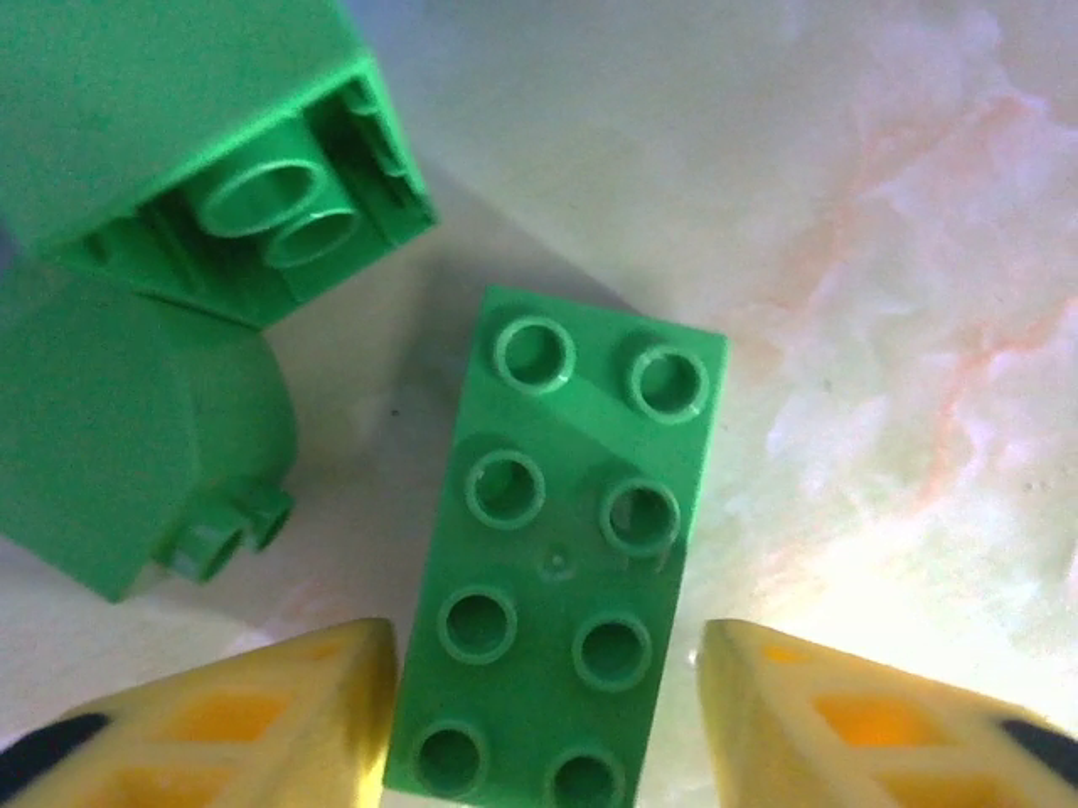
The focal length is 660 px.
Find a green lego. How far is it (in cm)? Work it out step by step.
Location: (551, 581)
Opposite edges: (434, 535), (678, 587)
Span in pixels = √((678 − 434)² + (587 − 535)²) = 249 px
Actual span ≈ 3.0 cm
Distance = focal length × actual span / span in pixels = 660 × 3.0 / 249 = 8.0 cm
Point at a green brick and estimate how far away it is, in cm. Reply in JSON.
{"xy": [147, 425], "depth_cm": 6.8}
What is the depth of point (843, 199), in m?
0.102
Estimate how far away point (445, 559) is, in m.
0.078
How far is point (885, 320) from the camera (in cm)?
10.2
